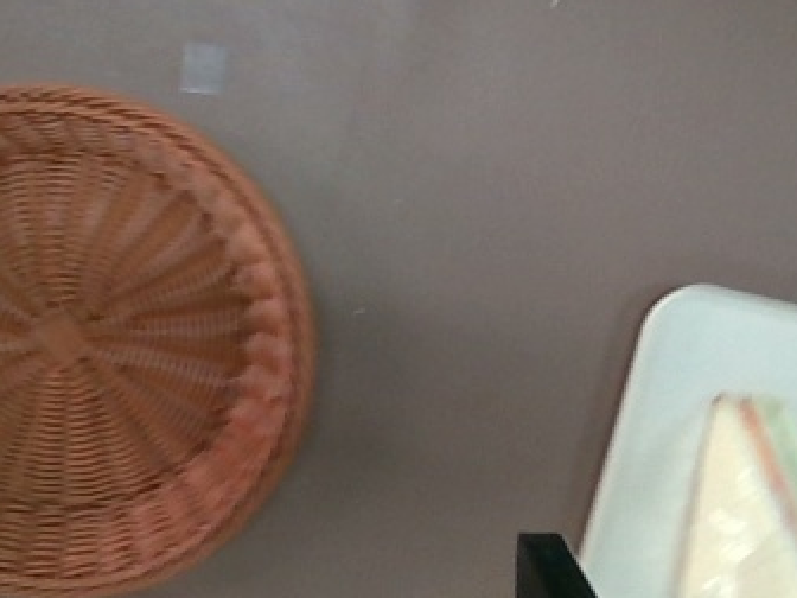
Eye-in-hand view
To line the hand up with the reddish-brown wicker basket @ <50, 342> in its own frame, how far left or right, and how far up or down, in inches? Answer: left 5.6 inches; down 3.6 inches
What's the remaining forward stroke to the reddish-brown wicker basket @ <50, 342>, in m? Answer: 0.385 metres
